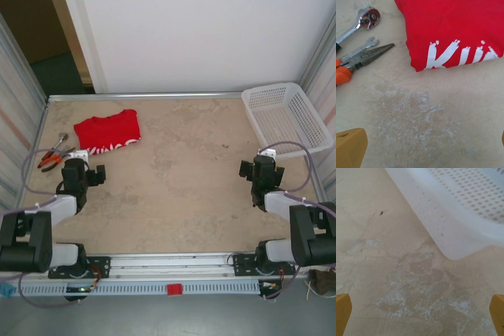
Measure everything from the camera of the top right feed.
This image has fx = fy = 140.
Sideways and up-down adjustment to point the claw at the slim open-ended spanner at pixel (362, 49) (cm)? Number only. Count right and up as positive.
-10.9, 2.8
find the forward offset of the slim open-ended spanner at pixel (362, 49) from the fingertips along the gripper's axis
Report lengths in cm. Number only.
13.9
